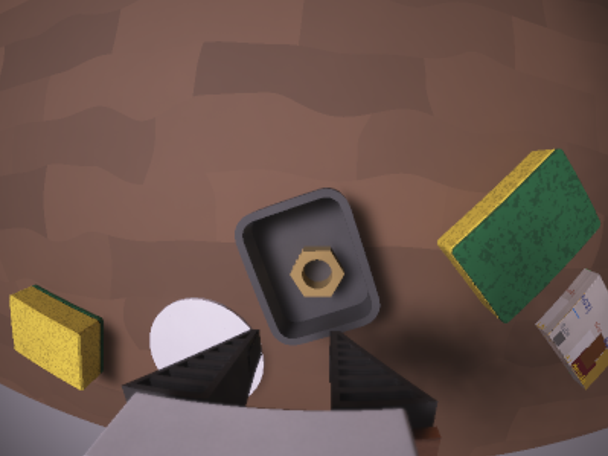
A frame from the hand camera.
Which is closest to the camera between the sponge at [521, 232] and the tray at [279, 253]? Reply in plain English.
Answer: Going with the sponge.
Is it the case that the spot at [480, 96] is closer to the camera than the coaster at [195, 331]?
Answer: Yes
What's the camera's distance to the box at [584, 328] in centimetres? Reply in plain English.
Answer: The depth is 21.6 cm.
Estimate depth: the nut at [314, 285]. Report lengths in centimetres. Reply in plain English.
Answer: Close to 23.7 cm.
